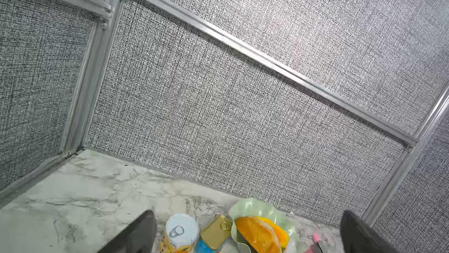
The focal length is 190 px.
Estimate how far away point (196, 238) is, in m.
0.392
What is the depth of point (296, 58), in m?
0.621
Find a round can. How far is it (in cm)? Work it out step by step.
Location: (182, 228)
Opposite edges: (162, 235), (192, 247)
Size in pixels = sqrt((192 - 162)^2 + (247 - 235)^2) = 32 px
Real size: about 6.4 cm
Distance = focal length * real size / size in pixels = 190 * 6.4 / 32 = 38.0 cm
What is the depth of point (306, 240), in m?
0.629
